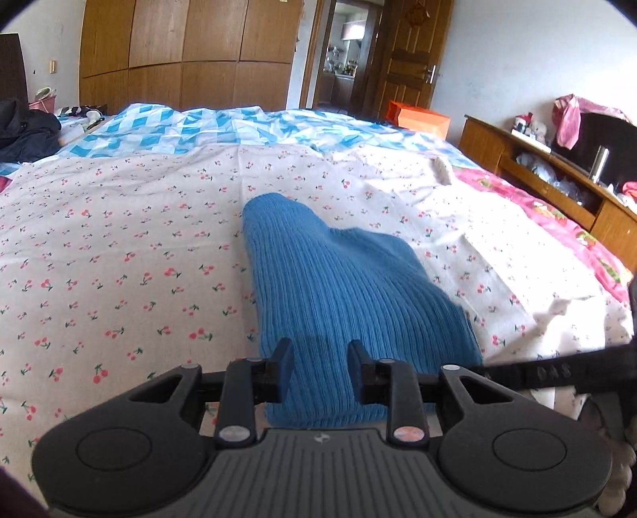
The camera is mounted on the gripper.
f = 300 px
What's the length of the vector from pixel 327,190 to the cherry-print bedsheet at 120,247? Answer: 12.9in
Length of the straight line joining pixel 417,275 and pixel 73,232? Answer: 16.9in
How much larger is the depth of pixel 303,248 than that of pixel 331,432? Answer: 7.9in
